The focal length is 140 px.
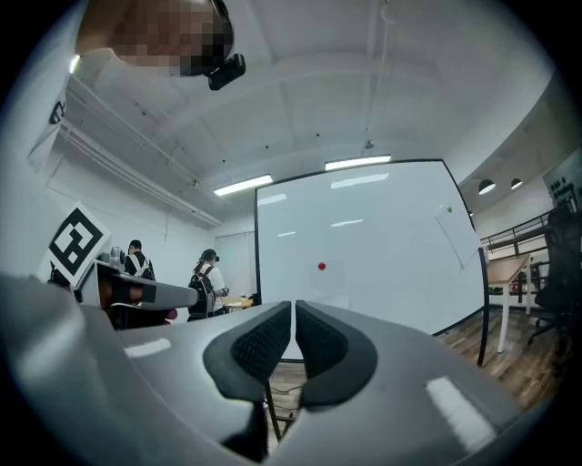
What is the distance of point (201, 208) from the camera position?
3.236m

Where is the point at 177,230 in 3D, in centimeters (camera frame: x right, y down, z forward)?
(-262.8, -2.2, 265.5)

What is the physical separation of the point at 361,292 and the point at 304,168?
10.638 feet

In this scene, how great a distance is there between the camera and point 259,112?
1.872 m

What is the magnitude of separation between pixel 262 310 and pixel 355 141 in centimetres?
340.9

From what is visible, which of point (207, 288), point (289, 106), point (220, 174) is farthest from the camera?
point (220, 174)

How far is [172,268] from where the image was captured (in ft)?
7.636

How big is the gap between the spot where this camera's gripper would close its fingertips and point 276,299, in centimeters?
50.2

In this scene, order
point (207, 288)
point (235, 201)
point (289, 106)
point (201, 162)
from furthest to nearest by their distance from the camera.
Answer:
point (235, 201) > point (201, 162) > point (289, 106) > point (207, 288)

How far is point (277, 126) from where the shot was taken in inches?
85.46

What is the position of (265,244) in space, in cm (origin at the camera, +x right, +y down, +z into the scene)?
(-12.2, 5.9, 62.5)

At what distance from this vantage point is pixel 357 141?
8.147 feet

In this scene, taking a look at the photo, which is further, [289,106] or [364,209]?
[289,106]

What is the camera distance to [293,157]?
2875 millimetres

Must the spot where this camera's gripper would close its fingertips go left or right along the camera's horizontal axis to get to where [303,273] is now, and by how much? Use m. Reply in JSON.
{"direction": "right", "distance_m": 0.056}

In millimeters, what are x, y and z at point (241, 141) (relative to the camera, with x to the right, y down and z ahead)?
(-989, -1784, 2352)

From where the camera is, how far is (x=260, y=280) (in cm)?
58.5

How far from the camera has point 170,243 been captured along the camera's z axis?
95.00 inches

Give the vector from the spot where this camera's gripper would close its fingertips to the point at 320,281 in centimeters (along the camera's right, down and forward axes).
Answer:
(12.3, 14.7, 41.9)

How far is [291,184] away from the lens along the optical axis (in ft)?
2.231

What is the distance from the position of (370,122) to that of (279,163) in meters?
2.116

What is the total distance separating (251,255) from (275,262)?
2.677 metres

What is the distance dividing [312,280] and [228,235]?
3354 mm

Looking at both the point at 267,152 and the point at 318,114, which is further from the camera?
the point at 267,152

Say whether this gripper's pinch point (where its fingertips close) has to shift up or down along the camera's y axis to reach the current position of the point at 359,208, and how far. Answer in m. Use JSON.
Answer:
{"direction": "up", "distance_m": 0.153}

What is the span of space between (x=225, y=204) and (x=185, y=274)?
2026 millimetres

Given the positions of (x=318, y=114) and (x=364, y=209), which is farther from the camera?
(x=318, y=114)
